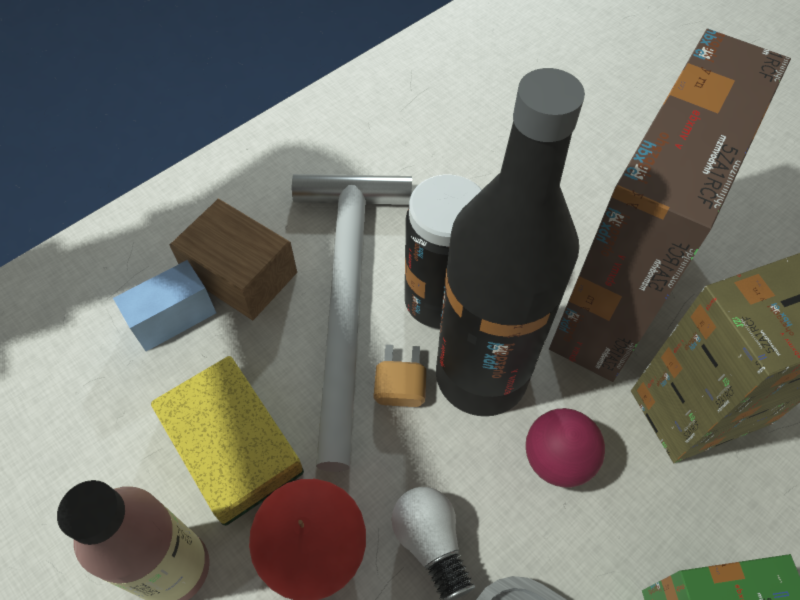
Q: How far is the block at (236, 258) from me, looking through this camera in inches? Roughly is fine.
A: 23 inches
Q: Report the depth value at the hammer at (344, 296). (Unit: inches) Roughly is fine.
A: 23 inches
Q: Determine whether the box at (727, 362) is positioned farther from the camera than point (52, 437).
A: no
Q: Can you tell how far the bottle at (133, 541) is from the camera in inches? Roughly is fine.
A: 15 inches
Q: How far does the camera sit from point (729, 349) in inches? Roughly is fine.
A: 17 inches
Q: Which is nearer to us in this shot, point (540, 370) or point (684, 113)?
A: point (684, 113)
Q: Please estimate how far the bottle at (133, 541) lies from the hammer at (344, 296). (Unit: inches) Roughly is fine.
A: 10 inches
Q: Estimate how far from the lens point (155, 89) is. (Unit: inches) Roughly is fine.
A: 68 inches
